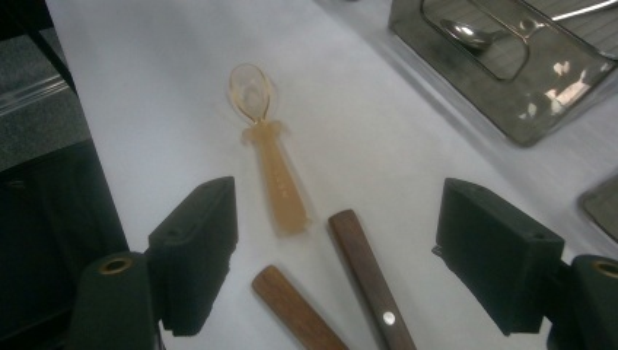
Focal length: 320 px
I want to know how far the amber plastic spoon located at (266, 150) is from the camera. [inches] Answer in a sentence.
The camera is 8.1 inches from the amber plastic spoon located at (266, 150).
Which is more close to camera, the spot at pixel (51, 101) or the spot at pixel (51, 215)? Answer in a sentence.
Pretty sure it's the spot at pixel (51, 215).
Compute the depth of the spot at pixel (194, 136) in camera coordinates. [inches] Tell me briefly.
Depth: 8.8 inches.
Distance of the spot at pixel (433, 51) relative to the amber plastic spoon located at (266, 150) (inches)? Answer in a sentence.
It comes to 5.7 inches.
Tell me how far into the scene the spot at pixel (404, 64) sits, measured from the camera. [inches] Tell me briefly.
About 9.8 inches.
